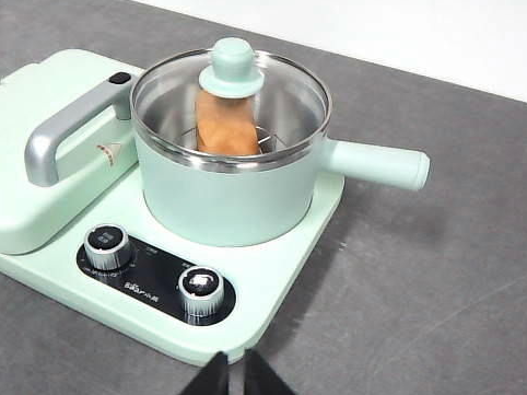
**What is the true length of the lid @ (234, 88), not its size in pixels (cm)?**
15.6 centimetres

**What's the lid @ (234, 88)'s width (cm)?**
10.1 centimetres

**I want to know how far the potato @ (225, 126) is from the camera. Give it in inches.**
15.0 inches

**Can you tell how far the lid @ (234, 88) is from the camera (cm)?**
36.6 centimetres

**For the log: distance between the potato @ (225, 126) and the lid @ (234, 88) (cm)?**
3.0 centimetres

